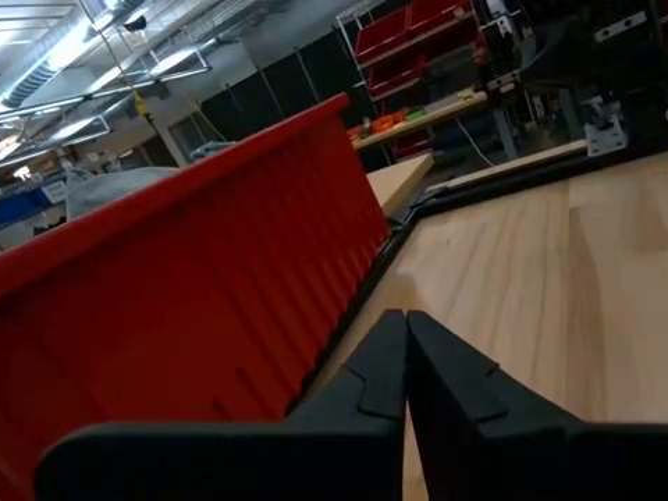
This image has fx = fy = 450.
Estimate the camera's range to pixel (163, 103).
18.0 feet
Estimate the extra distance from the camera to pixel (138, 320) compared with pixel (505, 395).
0.7 feet
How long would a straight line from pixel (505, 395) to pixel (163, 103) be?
19.9 feet
